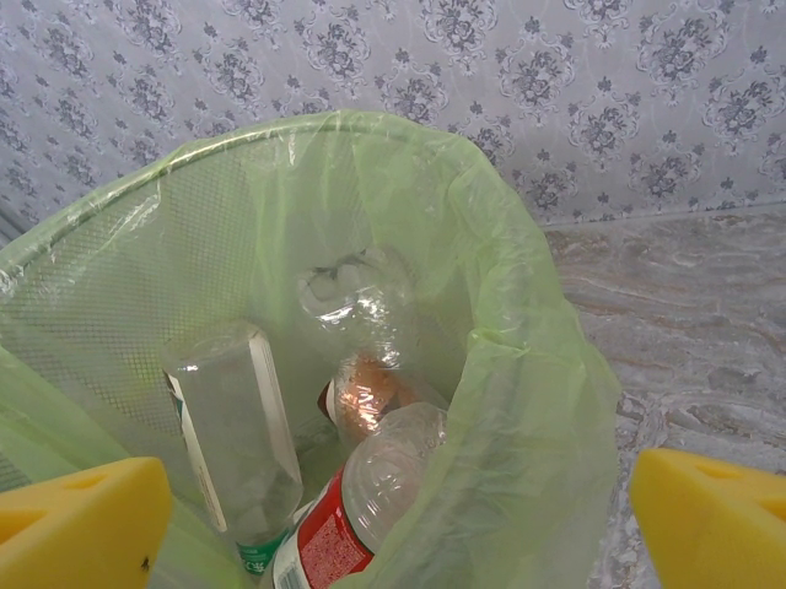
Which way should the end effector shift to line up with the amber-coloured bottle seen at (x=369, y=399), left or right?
left

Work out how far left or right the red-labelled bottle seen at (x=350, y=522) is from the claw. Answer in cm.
left: 1.9cm

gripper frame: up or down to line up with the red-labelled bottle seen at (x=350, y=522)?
down

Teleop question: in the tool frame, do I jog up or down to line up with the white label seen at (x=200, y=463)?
down

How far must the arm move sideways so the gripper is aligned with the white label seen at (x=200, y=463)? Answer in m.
left: 0.122m

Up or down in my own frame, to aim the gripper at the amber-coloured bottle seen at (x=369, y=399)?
down

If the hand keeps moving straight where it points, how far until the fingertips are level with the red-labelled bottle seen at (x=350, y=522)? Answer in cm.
roughly 6.6cm

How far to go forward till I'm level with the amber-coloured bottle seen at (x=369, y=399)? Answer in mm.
roughly 205mm

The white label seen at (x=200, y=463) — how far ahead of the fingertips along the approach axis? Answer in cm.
roughly 15.6cm

